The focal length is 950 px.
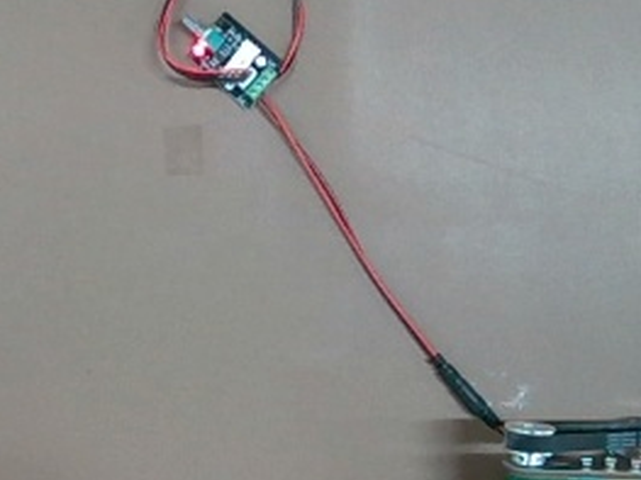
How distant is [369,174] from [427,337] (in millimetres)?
108

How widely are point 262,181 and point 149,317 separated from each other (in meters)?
0.11

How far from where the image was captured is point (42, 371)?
1.835 ft

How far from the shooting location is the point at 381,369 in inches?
23.55

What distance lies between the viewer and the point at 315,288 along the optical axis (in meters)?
0.59

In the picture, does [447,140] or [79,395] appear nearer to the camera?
[79,395]

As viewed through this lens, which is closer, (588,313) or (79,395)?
(79,395)

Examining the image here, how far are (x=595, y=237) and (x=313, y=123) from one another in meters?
0.19

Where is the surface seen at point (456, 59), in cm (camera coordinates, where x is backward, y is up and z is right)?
(-60.0, 10.8, 8.0)

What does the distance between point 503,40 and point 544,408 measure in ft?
0.75

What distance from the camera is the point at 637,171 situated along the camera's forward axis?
2.043 ft

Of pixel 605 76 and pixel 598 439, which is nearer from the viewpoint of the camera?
pixel 598 439

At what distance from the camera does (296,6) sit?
1.903ft

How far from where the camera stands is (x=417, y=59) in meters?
0.60

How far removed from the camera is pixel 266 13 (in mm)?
578

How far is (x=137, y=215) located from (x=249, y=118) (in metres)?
0.09

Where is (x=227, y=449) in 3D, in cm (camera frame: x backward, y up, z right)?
(-58.2, -13.1, -5.8)

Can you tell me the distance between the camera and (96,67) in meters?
0.56

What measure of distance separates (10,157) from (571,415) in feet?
1.26

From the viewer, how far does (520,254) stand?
61.2 centimetres

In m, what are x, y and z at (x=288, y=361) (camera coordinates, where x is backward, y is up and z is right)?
(-0.588, -0.076, -0.021)
